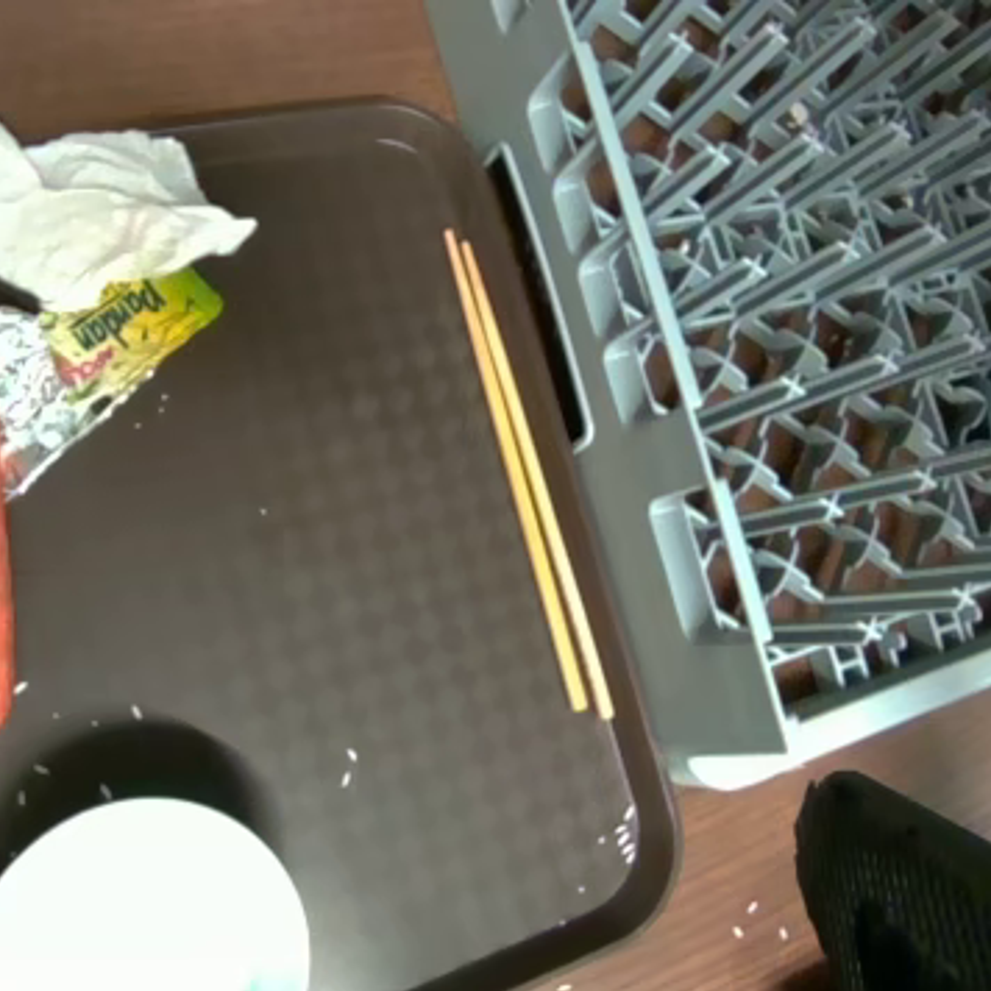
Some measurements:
### Is the horizontal gap from the brown tray near (x=276, y=597) to the right edge bigger than half the image width?
Yes.

### Is it false that the brown tray near (x=276, y=597) sits left of the photo's centre?
No.

